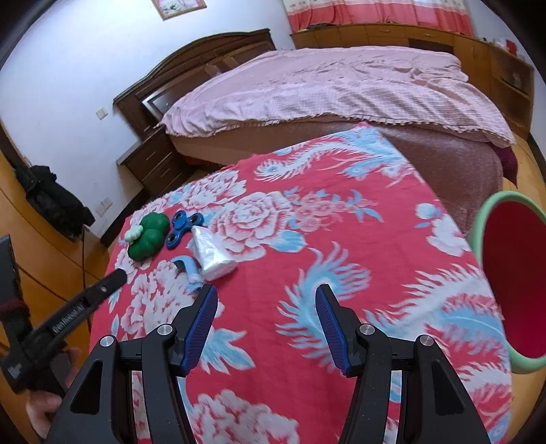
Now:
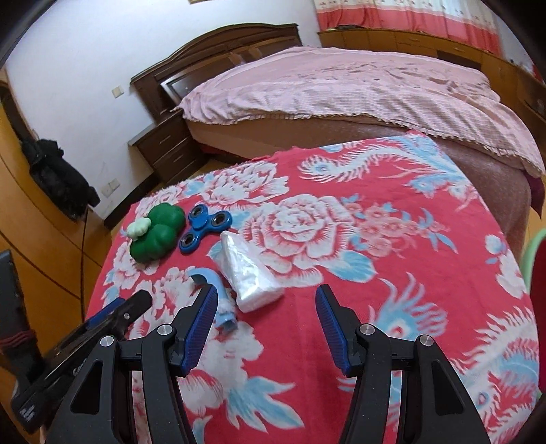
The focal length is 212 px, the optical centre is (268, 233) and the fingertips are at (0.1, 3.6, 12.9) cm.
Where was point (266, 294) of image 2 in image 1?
[222, 266]
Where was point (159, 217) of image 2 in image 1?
[149, 223]
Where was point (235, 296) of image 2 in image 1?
[201, 269]
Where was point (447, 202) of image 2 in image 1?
[378, 181]
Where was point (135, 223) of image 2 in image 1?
[130, 230]
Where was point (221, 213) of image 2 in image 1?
[195, 215]
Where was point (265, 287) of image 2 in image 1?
[221, 260]
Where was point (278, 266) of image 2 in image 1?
[235, 248]
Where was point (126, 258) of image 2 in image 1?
[125, 261]
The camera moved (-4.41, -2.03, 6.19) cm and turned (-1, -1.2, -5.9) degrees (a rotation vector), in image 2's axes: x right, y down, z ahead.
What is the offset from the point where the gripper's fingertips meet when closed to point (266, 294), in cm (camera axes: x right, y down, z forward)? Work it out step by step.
Match in image 1: (222, 266)
Lens distortion: small
With the camera's turn undone = (222, 266) rotated by (1, 1.2, 5.9) degrees = (224, 257)
Shift in x = 224 − 266 = -42 px
Pixels from centre = 224 − 268 = -44 px
Depth = (focal length × move right − pixels from centre × move ahead) ÷ shift = (212 × (-4.41) − (-44) × 6.19) ÷ (-42) = (-934.92 − (-272.36)) ÷ (-42) = -662.56 ÷ (-42) = 15.8 cm
Right of the camera ≈ -0.2 cm
Down from the camera ≈ 4.7 cm
Offset = (right, down, depth) − fingertips = (-0.2, 4.7, 15.8) − (0.1, 3.6, 12.9) = (-0.3, 1.1, 2.9) cm
Between the fingers? no
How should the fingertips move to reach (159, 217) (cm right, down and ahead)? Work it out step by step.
Match in image 1: (149, 223)
Lens distortion: too large to triangulate
Estimated depth ≈ 25.4 cm
Right of the camera ≈ -14.5 cm
Down from the camera ≈ -2.2 cm
Offset = (right, down, depth) − fingertips = (-14.5, -2.2, 25.4) − (0.1, 3.6, 12.9) = (-14.6, -5.8, 12.5) cm
Between the fingers? no
